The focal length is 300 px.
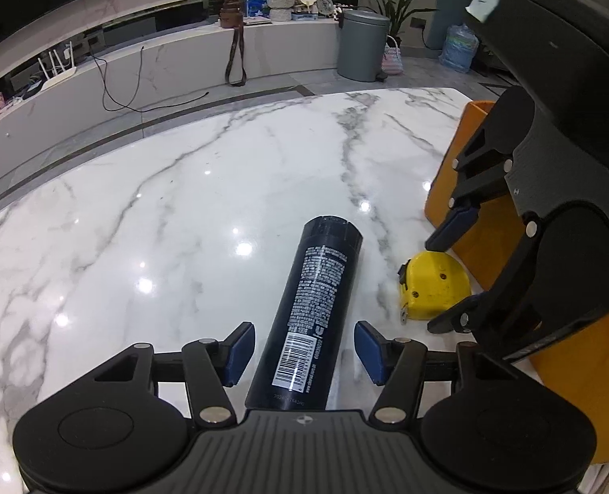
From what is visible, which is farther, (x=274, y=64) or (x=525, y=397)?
(x=274, y=64)

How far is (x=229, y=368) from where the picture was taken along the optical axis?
3.83 inches

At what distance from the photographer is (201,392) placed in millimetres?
68

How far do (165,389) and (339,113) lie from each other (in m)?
0.362

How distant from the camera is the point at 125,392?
5.9 centimetres

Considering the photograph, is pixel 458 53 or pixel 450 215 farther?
pixel 458 53

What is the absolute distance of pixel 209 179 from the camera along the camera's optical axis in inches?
10.70

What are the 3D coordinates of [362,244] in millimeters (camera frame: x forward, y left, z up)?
(234, -46, 2)

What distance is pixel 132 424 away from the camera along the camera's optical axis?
0.049 m

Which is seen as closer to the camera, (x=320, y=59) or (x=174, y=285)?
(x=174, y=285)

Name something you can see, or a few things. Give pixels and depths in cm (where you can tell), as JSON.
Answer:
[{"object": "dark blue cylindrical bottle", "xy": [316, 306], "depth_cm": 16.5}, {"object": "orange box", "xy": [482, 226]}, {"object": "tape measure", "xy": [436, 290], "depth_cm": 18.8}, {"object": "white marble table", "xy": [183, 198], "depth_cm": 25.5}]

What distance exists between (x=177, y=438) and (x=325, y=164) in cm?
27.7

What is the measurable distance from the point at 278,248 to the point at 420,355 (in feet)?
0.505

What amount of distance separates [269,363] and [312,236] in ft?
0.291

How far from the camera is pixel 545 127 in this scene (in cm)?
9.4

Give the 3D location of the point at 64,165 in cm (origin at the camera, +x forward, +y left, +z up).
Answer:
(94.4, 103.1, 36.4)

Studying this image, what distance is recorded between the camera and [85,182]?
0.881 ft

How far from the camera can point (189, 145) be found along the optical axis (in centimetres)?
30.7
